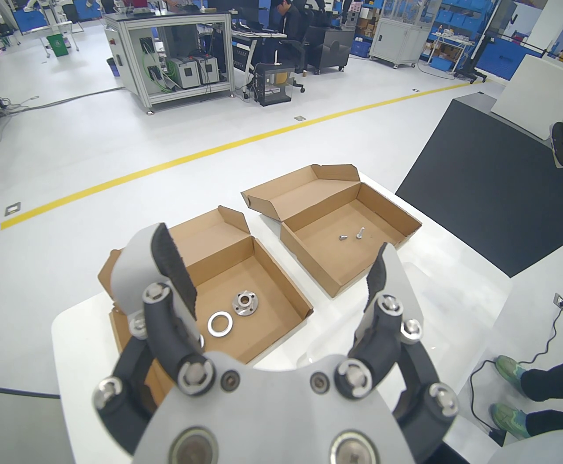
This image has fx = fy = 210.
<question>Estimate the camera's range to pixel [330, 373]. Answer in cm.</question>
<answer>6.1</answer>
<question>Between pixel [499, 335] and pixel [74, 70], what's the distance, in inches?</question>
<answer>262.0</answer>
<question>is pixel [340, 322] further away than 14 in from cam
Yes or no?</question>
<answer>yes</answer>
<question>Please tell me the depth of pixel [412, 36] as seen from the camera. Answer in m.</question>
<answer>4.211</answer>
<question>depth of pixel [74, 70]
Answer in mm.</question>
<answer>3498</answer>
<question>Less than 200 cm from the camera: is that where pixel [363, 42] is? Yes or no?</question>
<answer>no</answer>
